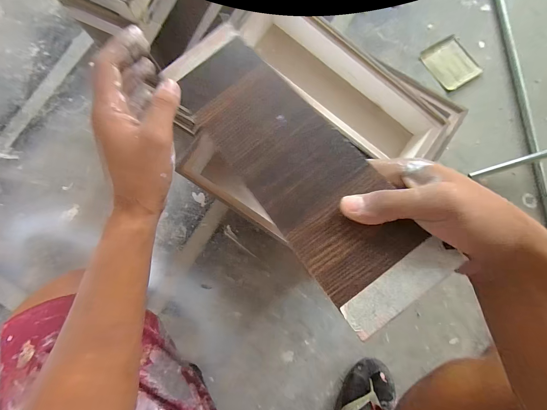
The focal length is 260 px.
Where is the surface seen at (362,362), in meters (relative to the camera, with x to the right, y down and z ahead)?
(0.187, 0.331, 0.546)

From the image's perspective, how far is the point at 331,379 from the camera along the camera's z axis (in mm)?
556

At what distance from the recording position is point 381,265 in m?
0.181

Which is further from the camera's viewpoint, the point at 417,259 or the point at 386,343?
the point at 386,343

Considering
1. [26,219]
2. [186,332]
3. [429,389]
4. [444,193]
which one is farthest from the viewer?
[26,219]

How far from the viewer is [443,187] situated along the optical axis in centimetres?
16.2

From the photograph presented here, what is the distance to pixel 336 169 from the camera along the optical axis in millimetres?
208

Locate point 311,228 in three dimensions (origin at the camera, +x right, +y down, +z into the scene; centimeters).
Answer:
(2.9, 1.8, 19.8)

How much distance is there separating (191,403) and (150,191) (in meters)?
0.278

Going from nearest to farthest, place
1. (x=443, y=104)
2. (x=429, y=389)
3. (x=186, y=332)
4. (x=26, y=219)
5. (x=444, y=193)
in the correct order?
(x=444, y=193) < (x=429, y=389) < (x=443, y=104) < (x=186, y=332) < (x=26, y=219)

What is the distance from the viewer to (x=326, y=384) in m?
0.554

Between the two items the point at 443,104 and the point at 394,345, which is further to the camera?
the point at 394,345

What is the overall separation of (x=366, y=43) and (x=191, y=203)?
62.0 cm

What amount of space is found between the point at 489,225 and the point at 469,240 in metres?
0.015

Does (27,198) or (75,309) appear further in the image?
(27,198)

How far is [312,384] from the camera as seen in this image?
55.6cm

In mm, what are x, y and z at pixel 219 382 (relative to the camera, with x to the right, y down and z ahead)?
(-114, 372, 544)

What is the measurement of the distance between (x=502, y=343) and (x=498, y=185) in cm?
59.0

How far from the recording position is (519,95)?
660 millimetres

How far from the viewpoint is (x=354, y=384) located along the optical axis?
522 millimetres

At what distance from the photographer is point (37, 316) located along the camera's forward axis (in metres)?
0.254

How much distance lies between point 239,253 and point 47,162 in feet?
1.787

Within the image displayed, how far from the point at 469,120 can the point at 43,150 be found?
3.519 feet
